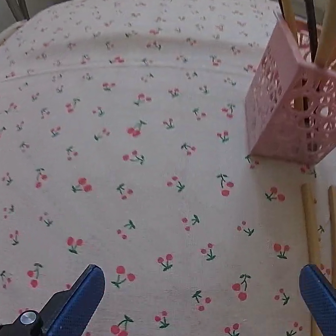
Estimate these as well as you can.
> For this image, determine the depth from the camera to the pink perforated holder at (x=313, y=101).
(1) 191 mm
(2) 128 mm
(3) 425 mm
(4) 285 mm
(2)
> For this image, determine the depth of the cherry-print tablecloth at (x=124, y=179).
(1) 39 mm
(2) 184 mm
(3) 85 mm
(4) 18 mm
(2)
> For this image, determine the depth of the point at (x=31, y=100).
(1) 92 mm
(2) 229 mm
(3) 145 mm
(2)
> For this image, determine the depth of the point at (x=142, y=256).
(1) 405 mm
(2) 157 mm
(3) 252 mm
(2)
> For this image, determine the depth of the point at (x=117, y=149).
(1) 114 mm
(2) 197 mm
(2)
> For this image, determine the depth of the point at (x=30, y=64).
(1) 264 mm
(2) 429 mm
(1)
